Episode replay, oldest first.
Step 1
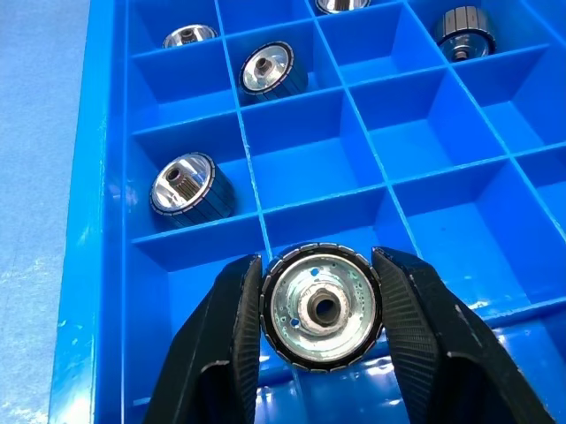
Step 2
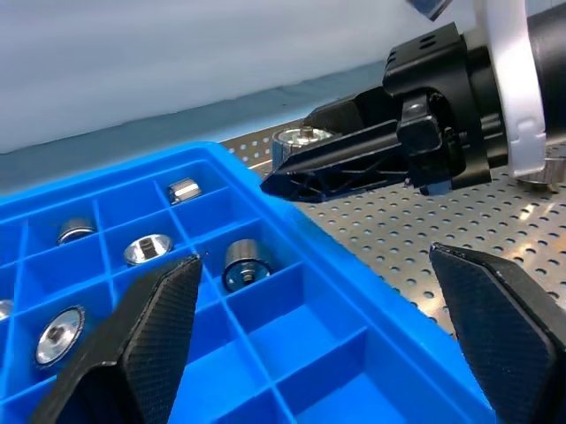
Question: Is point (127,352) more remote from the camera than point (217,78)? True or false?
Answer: false

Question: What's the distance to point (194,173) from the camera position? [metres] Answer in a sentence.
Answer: I'd estimate 0.315 meters.

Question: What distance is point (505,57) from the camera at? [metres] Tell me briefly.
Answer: Maybe 0.112 meters.

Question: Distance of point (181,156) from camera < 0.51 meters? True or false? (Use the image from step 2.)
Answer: true

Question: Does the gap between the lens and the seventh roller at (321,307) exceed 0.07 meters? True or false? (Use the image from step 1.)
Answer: true

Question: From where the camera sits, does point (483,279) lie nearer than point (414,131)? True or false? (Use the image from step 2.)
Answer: true

